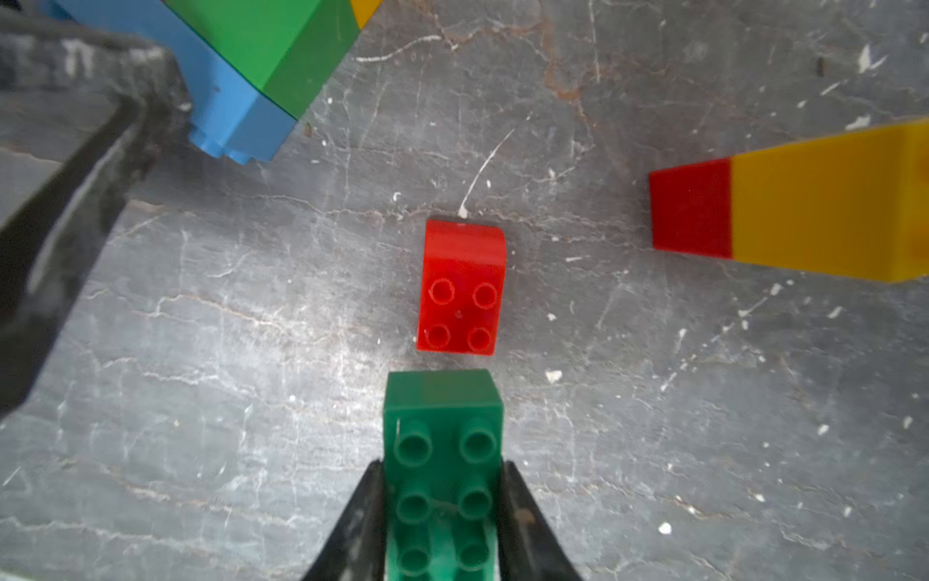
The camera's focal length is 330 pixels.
1. would the red block at 466,249 travel farther from the camera or closer to it on its way to the long green brick at 443,408?
closer
2. To get to the red block at 466,249 in this view, which way must the yellow block at 830,200 slide, left or right?
left
3. Answer right or left: where is the yellow block at 830,200 relative to the long green brick at 443,408 in the photo?
right
4. To get to the blue studded plastic brick at 243,126, does the long green brick at 443,408 need to travel up or down in the frame?
up
